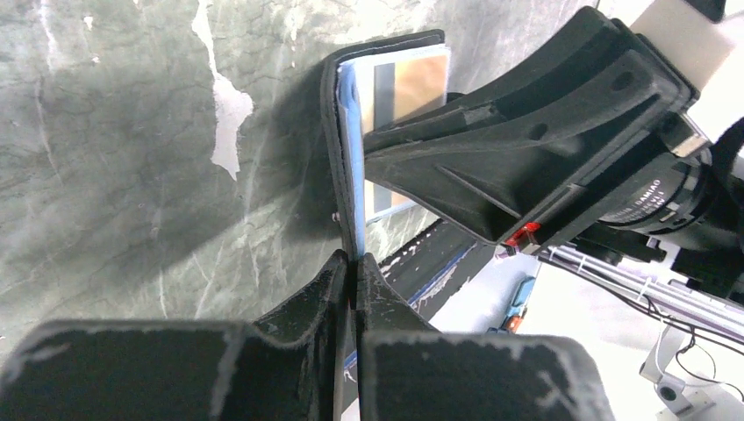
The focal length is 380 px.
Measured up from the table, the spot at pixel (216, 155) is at 0.0 inches.
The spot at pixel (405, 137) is 1.0 inches above the table.
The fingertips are 1.9 inches off the table.
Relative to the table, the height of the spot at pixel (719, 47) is 5.0 inches.
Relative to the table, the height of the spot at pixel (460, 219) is 2.3 inches.
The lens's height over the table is 5.0 inches.
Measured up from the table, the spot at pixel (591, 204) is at 4.3 inches.
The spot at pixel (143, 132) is 0.0 inches above the table.
